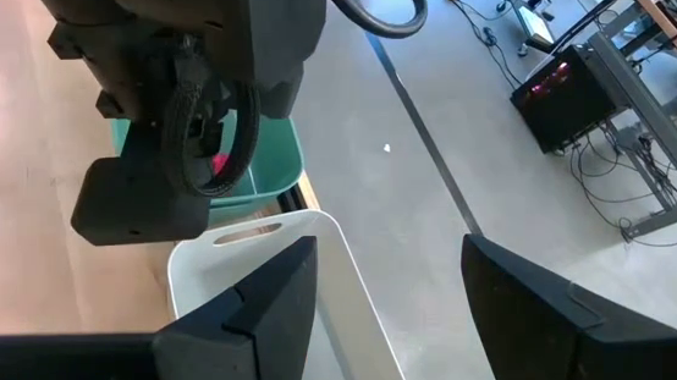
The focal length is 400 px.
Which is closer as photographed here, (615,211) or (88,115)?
(88,115)

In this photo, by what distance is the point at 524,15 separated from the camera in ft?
10.145

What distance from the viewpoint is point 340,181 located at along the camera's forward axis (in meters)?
1.601

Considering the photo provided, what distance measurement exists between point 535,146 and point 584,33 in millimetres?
1185

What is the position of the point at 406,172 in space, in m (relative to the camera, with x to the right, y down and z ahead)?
(0.315, -0.079, 1.811)

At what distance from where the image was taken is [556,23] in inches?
131.78

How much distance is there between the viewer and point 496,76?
107.06 inches

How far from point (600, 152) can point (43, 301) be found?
339.0 cm

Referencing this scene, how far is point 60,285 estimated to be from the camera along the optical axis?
30.2 centimetres

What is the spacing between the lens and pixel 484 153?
2195 mm

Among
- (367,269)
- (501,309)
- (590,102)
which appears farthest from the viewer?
(590,102)

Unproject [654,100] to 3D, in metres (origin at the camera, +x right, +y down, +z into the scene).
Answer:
(1.874, -0.529, 2.227)

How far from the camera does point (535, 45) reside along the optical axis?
301.7 centimetres

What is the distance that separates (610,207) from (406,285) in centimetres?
189.8

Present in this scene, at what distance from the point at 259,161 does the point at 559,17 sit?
399.4cm

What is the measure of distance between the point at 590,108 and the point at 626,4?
111.3 cm

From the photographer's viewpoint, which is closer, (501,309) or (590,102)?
(501,309)

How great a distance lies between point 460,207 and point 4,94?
1777 millimetres

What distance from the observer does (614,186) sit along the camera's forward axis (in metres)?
2.715

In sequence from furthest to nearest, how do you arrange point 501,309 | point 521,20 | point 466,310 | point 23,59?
point 521,20 > point 466,310 > point 23,59 > point 501,309

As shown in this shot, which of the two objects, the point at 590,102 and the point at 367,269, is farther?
the point at 590,102

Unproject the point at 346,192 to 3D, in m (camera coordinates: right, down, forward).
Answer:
(0.034, 0.009, 1.587)

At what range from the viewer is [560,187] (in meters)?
2.414
